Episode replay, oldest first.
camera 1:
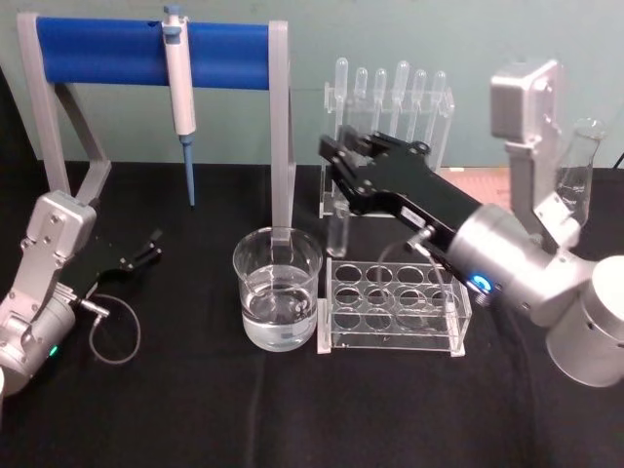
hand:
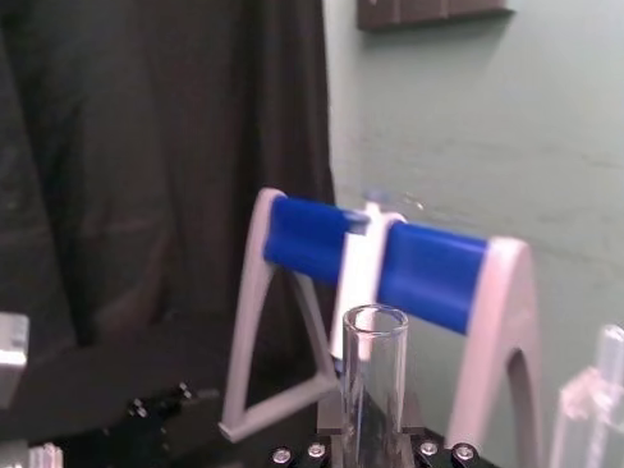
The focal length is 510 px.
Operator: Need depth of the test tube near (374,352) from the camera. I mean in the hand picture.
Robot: 0.136 m
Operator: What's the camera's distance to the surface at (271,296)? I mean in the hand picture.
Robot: 1.035 m
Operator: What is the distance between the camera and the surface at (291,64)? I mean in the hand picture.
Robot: 0.885 m
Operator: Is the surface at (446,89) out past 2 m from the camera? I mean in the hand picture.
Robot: no
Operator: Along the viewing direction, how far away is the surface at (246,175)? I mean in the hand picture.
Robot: 0.904 m
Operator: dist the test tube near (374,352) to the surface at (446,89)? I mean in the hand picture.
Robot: 0.735 m
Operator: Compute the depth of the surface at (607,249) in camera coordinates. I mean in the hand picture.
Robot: 0.659 m
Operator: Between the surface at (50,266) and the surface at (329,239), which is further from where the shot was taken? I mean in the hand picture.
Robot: the surface at (50,266)
